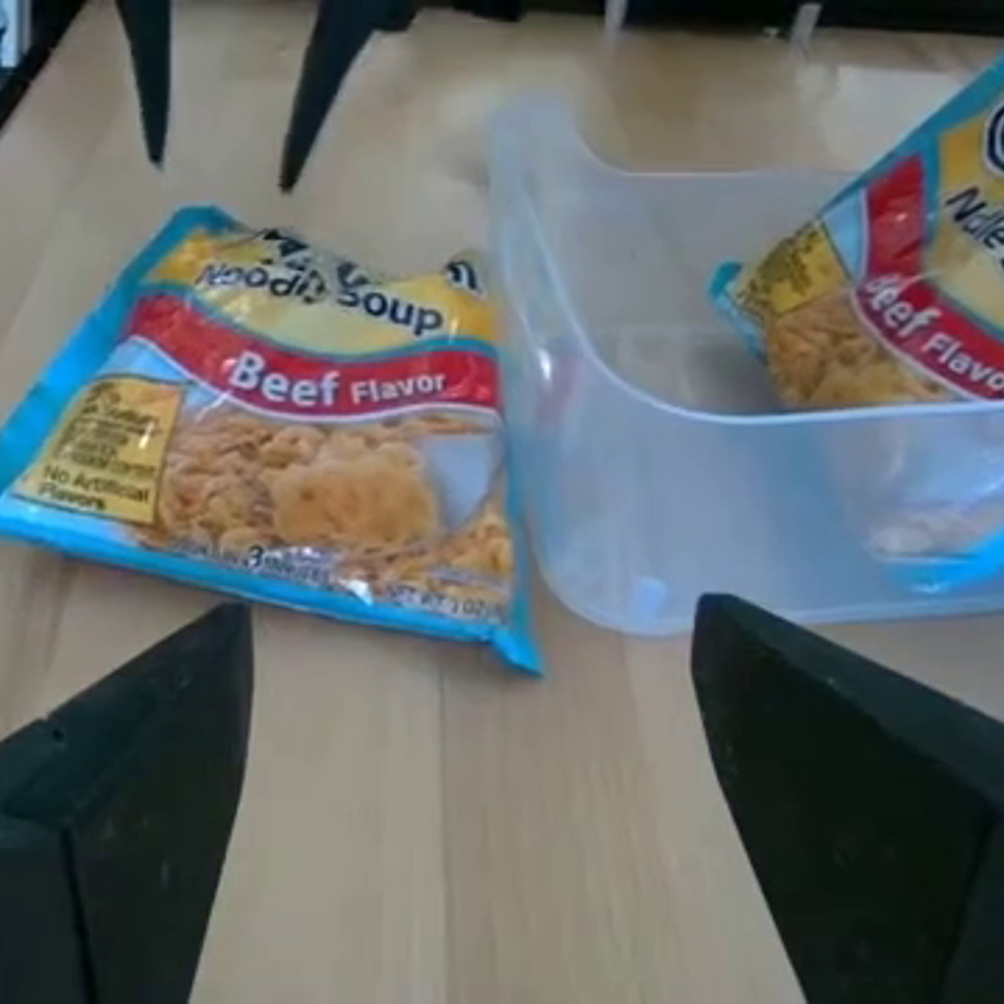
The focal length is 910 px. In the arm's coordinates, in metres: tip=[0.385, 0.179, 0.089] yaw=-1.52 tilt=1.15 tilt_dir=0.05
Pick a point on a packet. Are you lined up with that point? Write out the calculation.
Packet: pixel (249, 447)
Where the gripper would land, going straight down: (433, 949)
Gap right in the picture ≈ -0.042 m
Gap up in the picture ≈ 0.099 m
Picture right, in the arm's axes = (cos(yaw), sin(yaw)) = (cos(-1.52), sin(-1.52)) = (0.051, -0.999)
Picture up, in the arm's axes = (-sin(yaw), cos(yaw)) = (0.999, 0.051)
Move = gap right × picture right + gap up × picture up = -0.042 × (0.051, -0.999) + 0.099 × (0.999, 0.051) = (0.097, 0.047) m
Goal = tip + move = (0.385, 0.179) + (0.097, 0.047) = (0.482, 0.226) m
Length of the move = √(0.097² + 0.047²) = 0.108 m
Lined up (within 0.02 m)? 0.108 ≥ 0.02, so no
